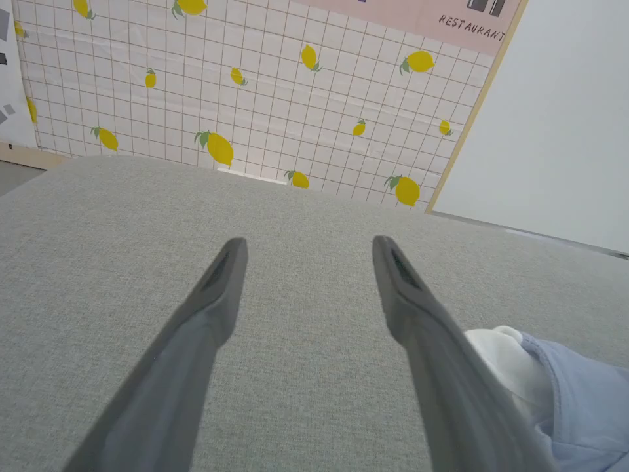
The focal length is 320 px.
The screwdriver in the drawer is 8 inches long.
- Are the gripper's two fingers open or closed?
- The two fingers are open, with a wide gap between them.
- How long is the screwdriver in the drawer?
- The screwdriver in the drawer is 8 inches long.
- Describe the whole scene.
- Two dark gripper fingers reach out over a mostly bare, grey speckled surface. A soft white and pale blue item lies at the lower right. Behind the surface is a white grid-patterned backdrop decorated with yellow lemons, with a plain pale panel to its right.
- what depth is the spot at column 599, row 406 at
- 219mm
- How much more remote from the camera is point column 387, row 162 than point column 367, row 421?
- 758mm
- what depth is point column 473, row 86 at
- 847mm
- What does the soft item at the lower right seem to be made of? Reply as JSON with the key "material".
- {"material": "fabric"}
